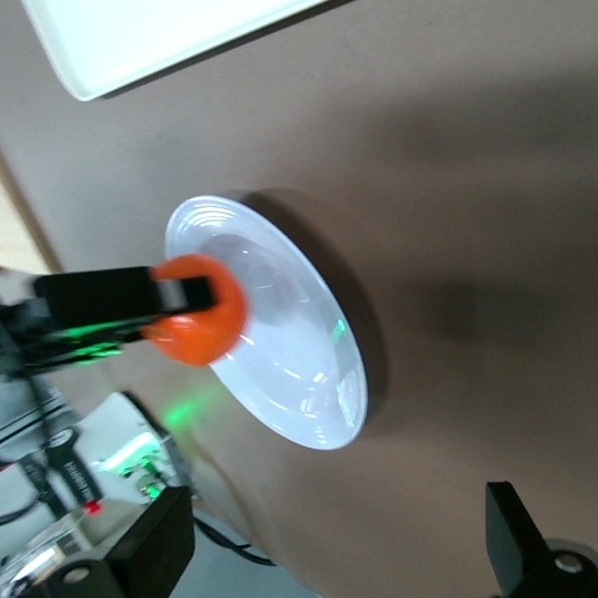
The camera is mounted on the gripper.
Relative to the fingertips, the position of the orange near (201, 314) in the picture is higher.
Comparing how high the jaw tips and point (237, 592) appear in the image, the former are higher.
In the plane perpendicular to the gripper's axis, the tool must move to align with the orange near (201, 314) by 4 inches left and 1 inch up.
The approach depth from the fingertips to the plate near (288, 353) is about 10 inches.
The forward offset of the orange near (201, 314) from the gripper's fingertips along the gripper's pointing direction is 7 inches.
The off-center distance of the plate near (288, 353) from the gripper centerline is 2 inches left.
